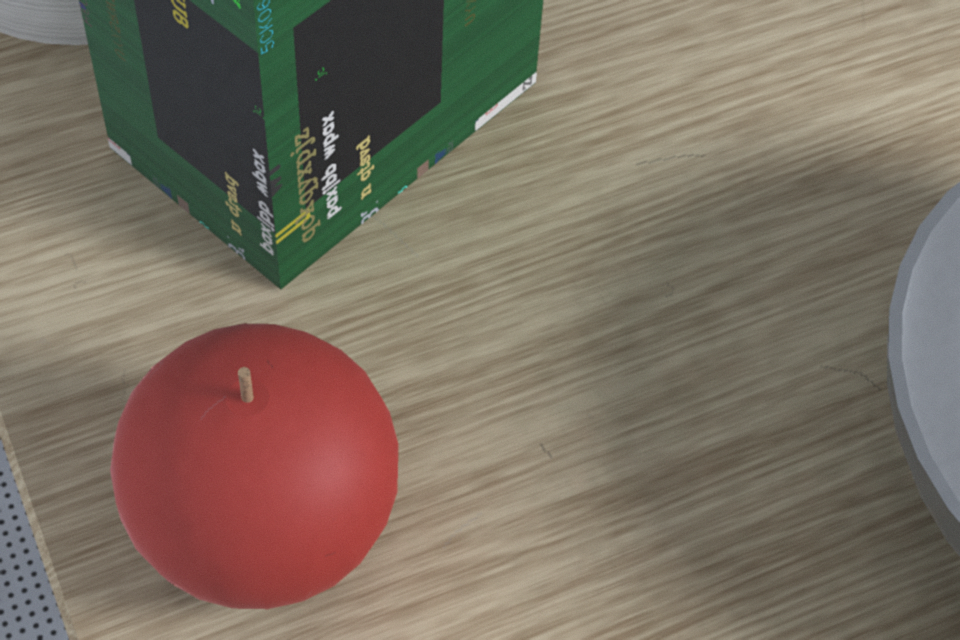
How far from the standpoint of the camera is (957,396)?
0.442 metres

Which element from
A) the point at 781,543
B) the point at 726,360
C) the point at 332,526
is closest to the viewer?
the point at 332,526

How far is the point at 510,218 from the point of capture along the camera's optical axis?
0.482 metres

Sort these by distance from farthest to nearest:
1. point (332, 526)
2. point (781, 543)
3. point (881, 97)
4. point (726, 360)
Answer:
point (881, 97)
point (726, 360)
point (781, 543)
point (332, 526)

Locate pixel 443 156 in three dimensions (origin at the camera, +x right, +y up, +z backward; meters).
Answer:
(-0.010, 0.045, -0.491)

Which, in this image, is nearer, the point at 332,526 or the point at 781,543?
the point at 332,526

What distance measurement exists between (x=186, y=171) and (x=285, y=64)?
0.231 ft

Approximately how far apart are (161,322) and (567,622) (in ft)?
0.427

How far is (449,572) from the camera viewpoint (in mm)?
424

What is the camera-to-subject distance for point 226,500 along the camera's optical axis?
37.4 centimetres

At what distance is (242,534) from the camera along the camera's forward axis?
0.375m

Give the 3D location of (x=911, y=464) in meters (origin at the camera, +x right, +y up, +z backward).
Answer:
(0.095, -0.032, -0.395)

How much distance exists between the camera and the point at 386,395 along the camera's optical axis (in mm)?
450

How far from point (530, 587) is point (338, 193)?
0.112m

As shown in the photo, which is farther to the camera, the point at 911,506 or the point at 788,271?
the point at 788,271

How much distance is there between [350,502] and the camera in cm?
38.3

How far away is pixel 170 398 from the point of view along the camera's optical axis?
383 mm

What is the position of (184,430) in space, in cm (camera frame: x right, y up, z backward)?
(-6.2, -2.3, -37.8)

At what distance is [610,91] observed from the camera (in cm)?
50.8

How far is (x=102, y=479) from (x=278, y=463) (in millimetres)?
77

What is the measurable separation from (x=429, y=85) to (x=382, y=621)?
0.137 m

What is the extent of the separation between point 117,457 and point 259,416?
36 millimetres
